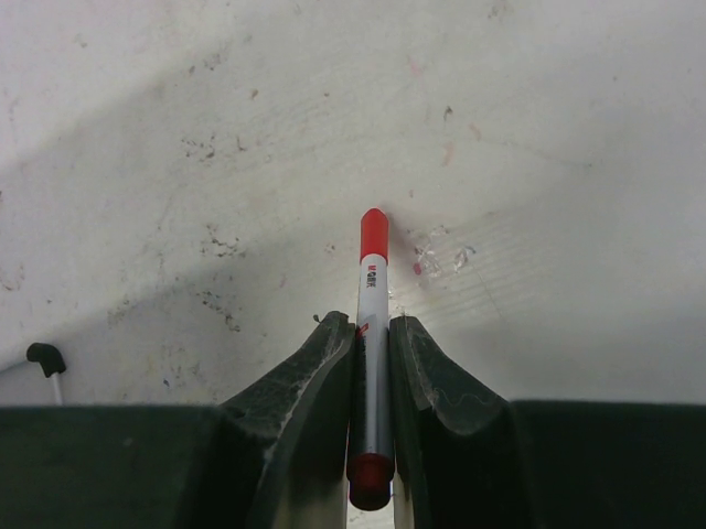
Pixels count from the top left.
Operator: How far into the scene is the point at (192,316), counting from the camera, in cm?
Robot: 25.6 centimeters.
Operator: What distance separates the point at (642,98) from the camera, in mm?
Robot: 189 millimeters.
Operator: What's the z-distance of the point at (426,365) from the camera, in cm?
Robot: 9.4 centimeters.
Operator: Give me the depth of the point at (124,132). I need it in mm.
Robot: 286 millimeters.
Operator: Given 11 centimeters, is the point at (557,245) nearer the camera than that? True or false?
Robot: False.
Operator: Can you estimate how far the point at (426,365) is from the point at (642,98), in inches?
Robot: 6.6 inches.
